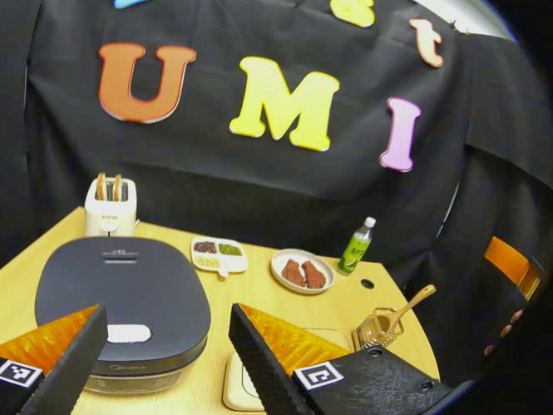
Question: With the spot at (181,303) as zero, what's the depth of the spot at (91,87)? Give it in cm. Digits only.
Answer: 31.9

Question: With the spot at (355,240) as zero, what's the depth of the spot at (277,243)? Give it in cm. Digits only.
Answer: 22.0

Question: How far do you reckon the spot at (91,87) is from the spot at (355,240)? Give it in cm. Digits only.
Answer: 97.4

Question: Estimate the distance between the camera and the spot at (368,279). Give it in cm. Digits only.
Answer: 82.2

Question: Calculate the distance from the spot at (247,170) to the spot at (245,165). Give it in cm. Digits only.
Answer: 2.2

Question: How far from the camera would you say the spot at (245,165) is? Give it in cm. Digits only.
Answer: 85.1

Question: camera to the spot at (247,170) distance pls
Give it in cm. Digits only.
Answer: 85.9

